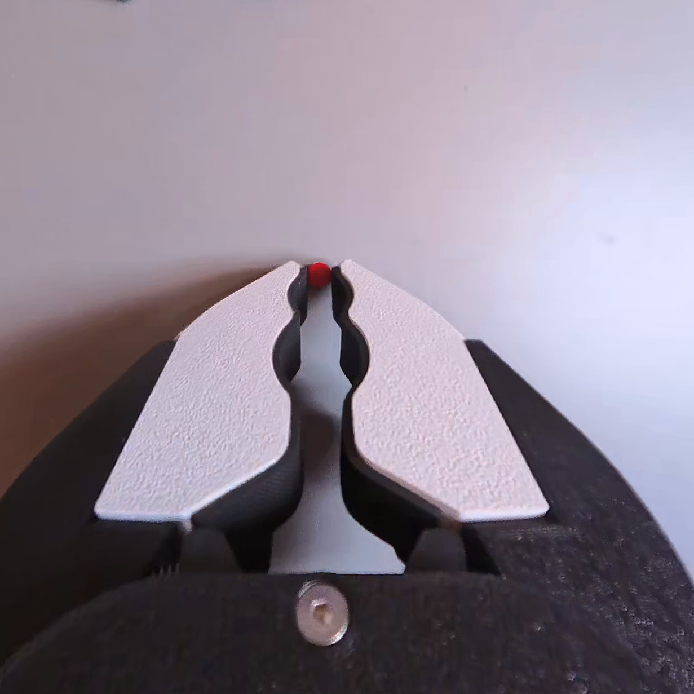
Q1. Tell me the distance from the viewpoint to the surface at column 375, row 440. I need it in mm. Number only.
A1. 77

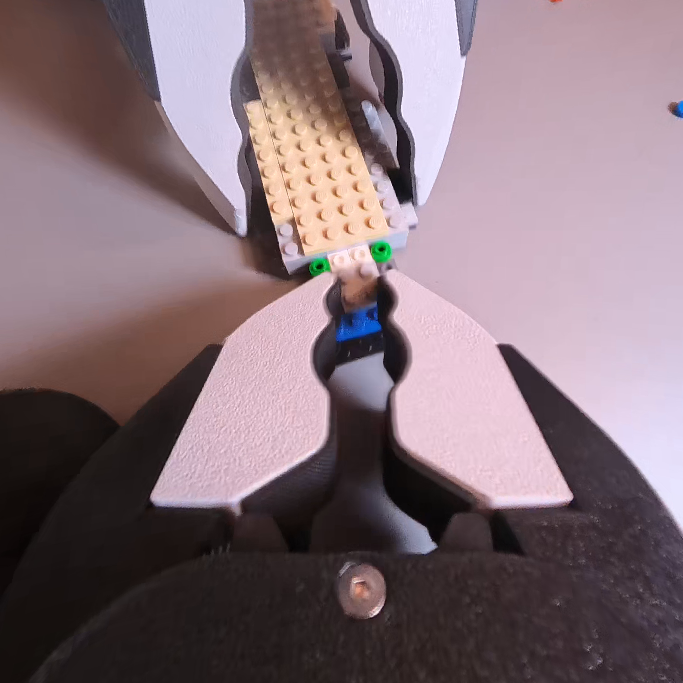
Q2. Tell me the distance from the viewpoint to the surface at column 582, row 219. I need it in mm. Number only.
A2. 166

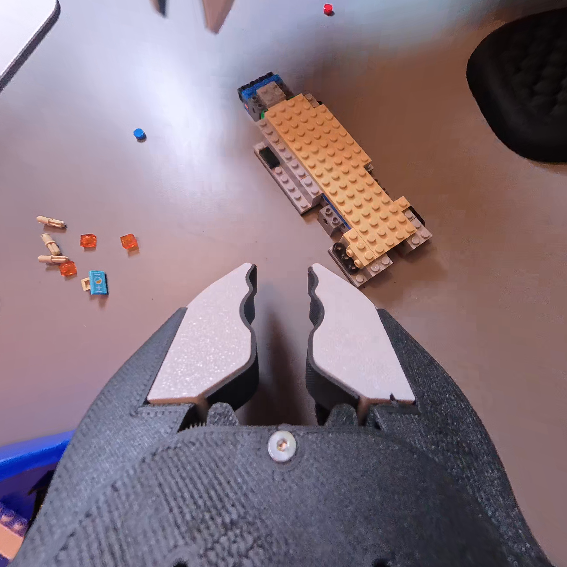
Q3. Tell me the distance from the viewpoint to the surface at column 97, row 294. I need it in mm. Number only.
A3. 154

